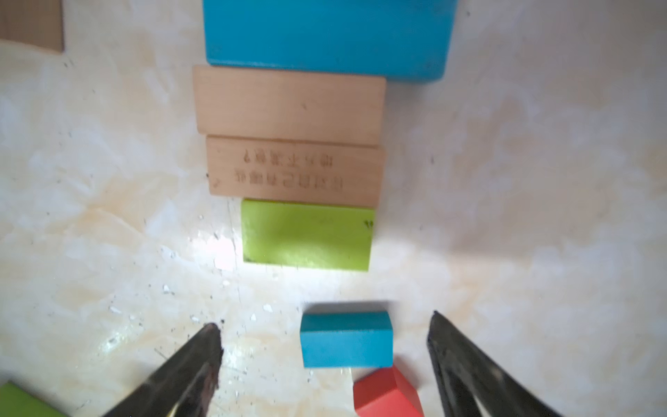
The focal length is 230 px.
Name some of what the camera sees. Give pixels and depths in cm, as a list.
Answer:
- tabletop (542, 180): 11.1 cm
- red block (386, 395): 13.6 cm
- teal brick (346, 339): 12.6 cm

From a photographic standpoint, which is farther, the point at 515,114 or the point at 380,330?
the point at 380,330

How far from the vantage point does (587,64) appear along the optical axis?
97mm

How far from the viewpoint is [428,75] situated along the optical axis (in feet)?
0.286

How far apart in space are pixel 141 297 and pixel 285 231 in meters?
0.105

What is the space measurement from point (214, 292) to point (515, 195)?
16.7 cm

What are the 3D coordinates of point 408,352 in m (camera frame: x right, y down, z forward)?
(0.050, 0.087, 0.144)

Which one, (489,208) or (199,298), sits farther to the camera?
(199,298)

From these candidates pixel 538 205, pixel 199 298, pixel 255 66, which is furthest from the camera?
pixel 199 298

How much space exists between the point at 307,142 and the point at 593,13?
12.3 cm

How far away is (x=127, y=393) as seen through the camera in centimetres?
16.4

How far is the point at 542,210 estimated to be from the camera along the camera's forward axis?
0.378 ft

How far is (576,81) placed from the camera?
3.90 inches

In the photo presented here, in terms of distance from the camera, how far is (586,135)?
105 mm

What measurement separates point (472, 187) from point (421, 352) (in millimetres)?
98

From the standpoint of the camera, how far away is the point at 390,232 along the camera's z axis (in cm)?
12.2

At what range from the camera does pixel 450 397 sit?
0.081 meters

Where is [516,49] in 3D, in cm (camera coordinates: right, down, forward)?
(7.9, -5.9, 9.7)
